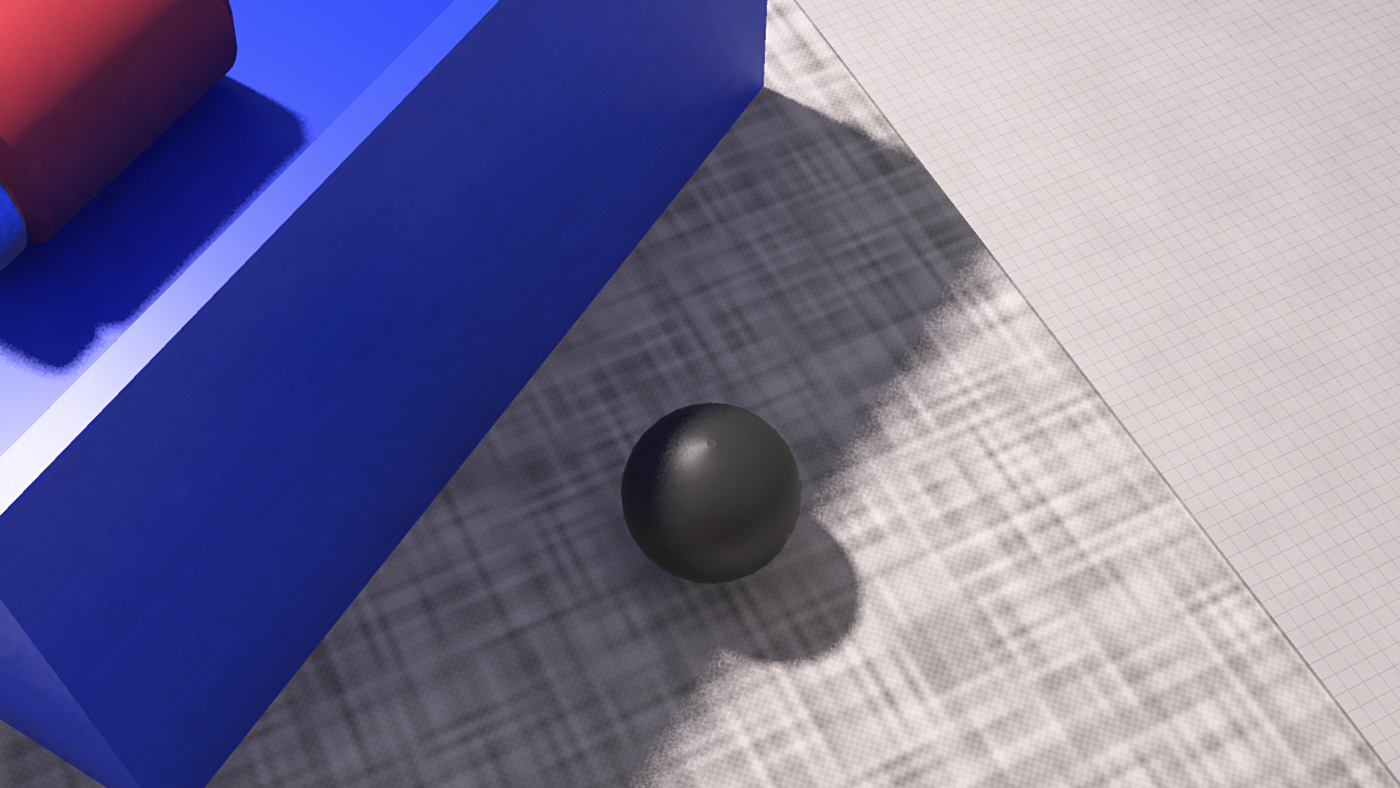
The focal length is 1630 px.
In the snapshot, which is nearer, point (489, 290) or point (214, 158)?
point (489, 290)

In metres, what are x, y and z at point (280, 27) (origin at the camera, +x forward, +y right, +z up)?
(0.489, -0.125, 0.110)

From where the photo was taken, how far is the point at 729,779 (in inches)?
14.03

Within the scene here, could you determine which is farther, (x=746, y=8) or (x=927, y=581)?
(x=746, y=8)

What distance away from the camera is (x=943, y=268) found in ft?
1.441

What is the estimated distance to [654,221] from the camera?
448 mm

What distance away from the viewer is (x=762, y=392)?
416 mm

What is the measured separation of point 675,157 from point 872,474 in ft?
0.344

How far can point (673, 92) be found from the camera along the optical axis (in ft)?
1.382

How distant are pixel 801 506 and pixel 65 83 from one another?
0.691ft

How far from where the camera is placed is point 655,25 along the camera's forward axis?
1.292 feet

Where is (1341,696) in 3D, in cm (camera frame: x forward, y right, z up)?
(102.9, 40.4, -19.0)

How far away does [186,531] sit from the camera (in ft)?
1.001

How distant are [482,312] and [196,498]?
94mm

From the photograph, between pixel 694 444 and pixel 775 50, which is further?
pixel 775 50

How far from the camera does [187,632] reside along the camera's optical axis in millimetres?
321
